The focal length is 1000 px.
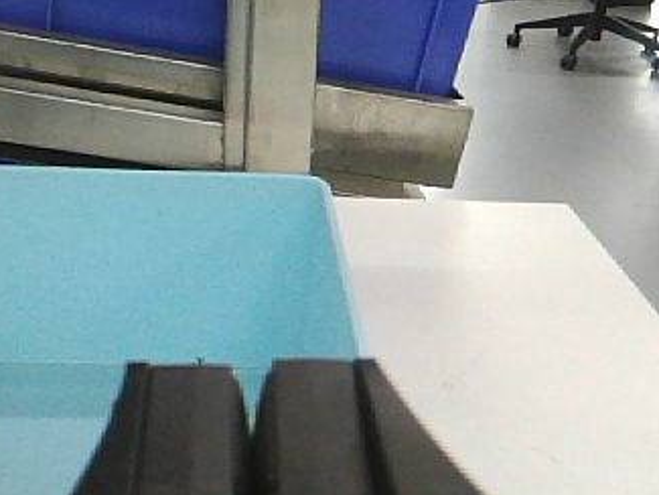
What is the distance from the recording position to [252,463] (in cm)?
9.7

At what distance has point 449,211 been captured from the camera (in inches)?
27.63

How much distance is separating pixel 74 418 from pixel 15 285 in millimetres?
68

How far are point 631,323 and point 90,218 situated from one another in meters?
0.312

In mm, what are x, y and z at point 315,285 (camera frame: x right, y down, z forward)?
(-7, 16, 446)

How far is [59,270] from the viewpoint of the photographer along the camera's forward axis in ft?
1.516

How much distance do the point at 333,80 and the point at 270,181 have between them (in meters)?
0.278

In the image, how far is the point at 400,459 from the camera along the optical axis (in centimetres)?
9.3

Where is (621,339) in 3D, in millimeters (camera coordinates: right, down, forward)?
(156, 49, 572)

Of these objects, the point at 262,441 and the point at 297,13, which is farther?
the point at 297,13

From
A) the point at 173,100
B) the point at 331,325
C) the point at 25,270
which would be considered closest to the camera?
the point at 331,325

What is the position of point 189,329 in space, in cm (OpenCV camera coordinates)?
(-6.7, 3.9, 48.0)

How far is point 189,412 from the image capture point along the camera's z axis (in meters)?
0.101

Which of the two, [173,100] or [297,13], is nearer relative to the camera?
[297,13]

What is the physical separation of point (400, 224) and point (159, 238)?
0.253m

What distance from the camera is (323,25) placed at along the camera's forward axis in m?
0.702

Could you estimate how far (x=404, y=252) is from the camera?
637 millimetres

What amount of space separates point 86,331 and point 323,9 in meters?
0.320

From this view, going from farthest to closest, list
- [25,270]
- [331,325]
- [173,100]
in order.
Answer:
1. [173,100]
2. [25,270]
3. [331,325]

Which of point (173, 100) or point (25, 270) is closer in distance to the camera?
point (25, 270)

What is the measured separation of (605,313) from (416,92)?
22.5cm

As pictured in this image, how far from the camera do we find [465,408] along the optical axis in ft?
1.668

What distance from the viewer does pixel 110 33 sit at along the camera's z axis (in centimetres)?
71.3
